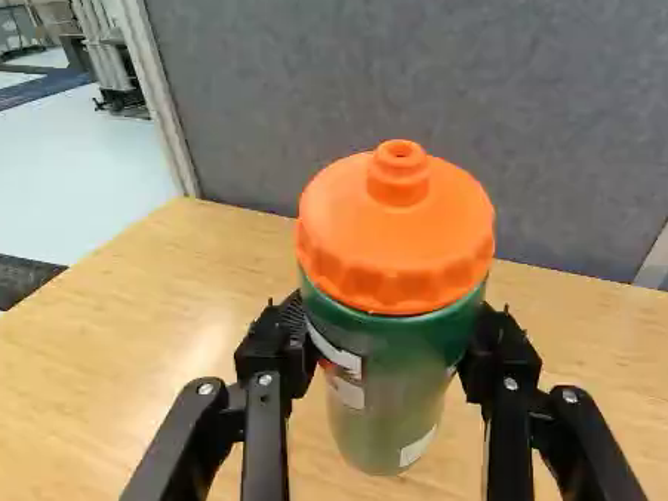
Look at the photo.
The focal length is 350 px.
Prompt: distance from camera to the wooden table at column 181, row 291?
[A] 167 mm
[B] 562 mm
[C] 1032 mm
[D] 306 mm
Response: B

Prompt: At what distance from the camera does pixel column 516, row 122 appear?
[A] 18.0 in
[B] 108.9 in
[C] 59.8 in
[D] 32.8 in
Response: A

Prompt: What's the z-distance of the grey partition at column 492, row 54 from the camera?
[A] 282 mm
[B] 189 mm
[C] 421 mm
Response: C

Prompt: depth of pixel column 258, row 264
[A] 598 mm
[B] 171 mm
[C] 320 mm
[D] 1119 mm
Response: A

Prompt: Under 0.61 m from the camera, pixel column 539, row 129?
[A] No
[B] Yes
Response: B

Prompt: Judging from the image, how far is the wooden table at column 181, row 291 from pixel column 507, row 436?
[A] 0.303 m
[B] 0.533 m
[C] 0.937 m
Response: B

